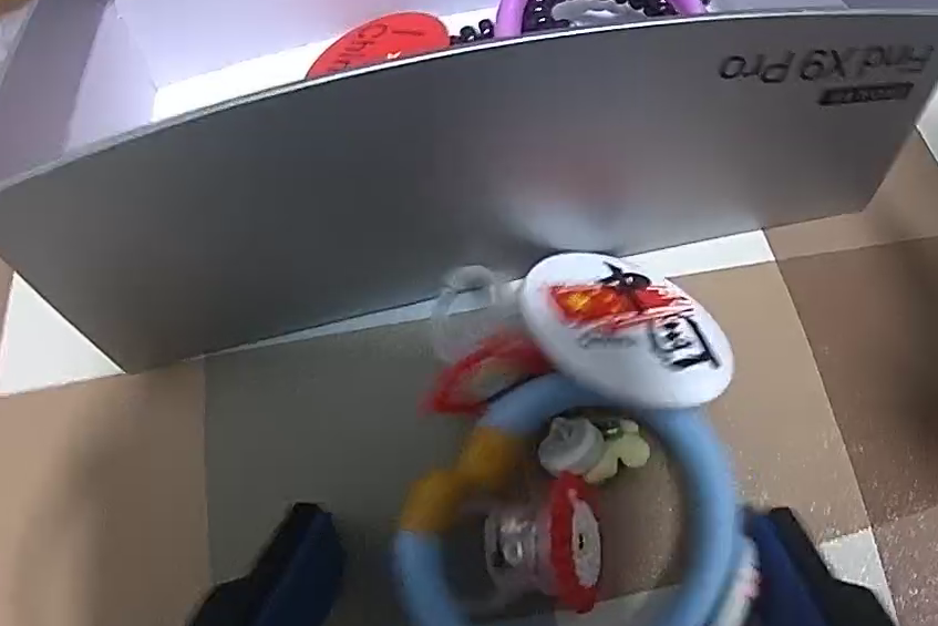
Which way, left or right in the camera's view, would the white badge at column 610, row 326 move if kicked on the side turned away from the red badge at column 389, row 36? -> left
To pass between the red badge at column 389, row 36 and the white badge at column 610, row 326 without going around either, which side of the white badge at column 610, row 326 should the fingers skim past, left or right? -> left
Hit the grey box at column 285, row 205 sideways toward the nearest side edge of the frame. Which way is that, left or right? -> left
